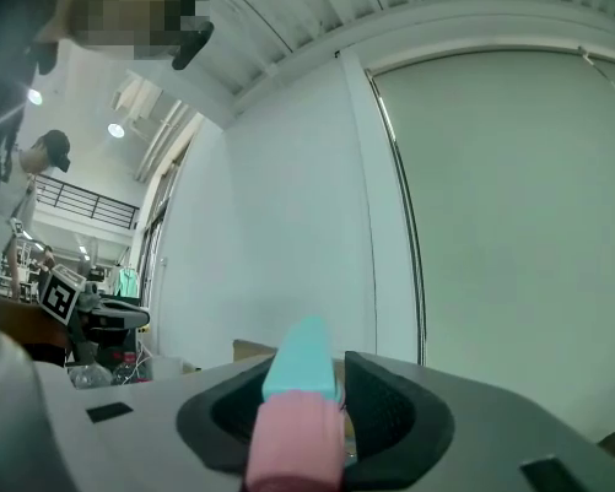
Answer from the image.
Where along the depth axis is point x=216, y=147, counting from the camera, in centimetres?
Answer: Estimated at 152.2 centimetres.
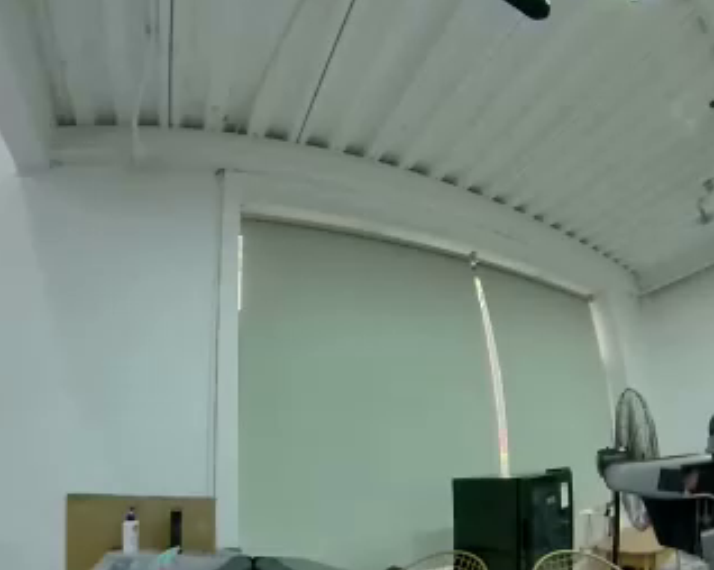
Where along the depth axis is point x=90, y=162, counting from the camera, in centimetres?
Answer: Estimated at 153.1 centimetres.
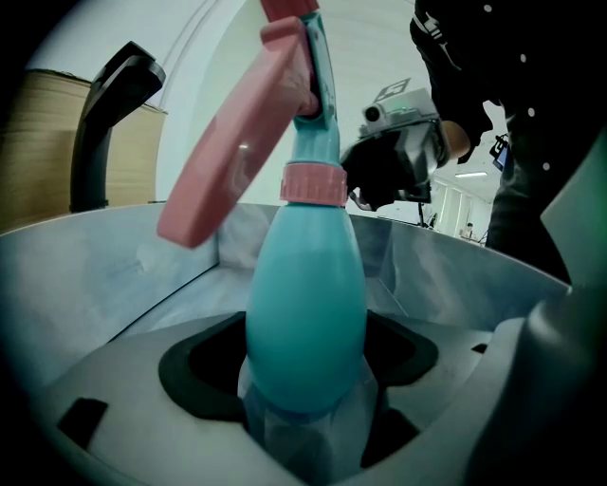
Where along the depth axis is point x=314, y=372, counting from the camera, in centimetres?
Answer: Estimated at 6.4 centimetres.
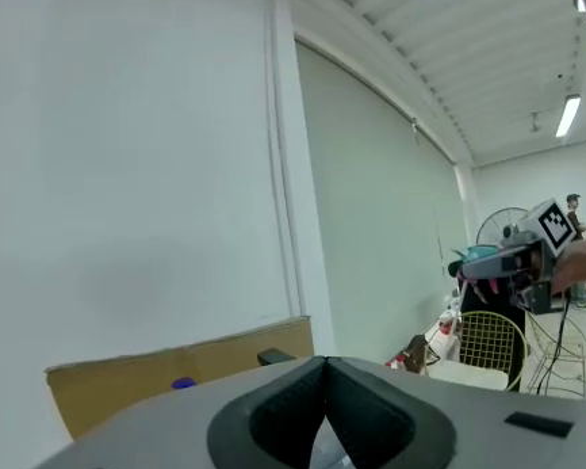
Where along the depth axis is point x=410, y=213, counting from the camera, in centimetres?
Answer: Estimated at 145.1 centimetres.
